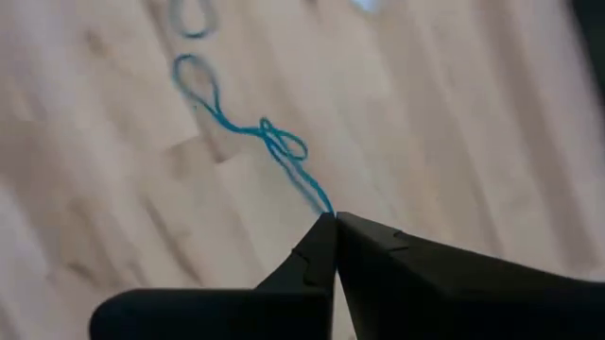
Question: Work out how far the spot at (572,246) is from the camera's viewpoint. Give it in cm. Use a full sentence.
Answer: From the lens, the spot at (572,246) is about 30.1 centimetres away.

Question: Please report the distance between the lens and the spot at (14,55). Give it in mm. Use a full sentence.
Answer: The spot at (14,55) has a depth from the camera of 258 millimetres.

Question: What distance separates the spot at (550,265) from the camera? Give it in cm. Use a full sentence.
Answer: The range from the camera to the spot at (550,265) is 30.0 centimetres.

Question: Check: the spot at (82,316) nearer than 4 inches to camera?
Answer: No

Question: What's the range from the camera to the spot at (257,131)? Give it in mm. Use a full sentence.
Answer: The spot at (257,131) has a depth from the camera of 275 millimetres.

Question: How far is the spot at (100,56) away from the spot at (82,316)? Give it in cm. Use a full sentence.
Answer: Measured in 3D, the distance from the spot at (100,56) to the spot at (82,316) is 23.2 centimetres.

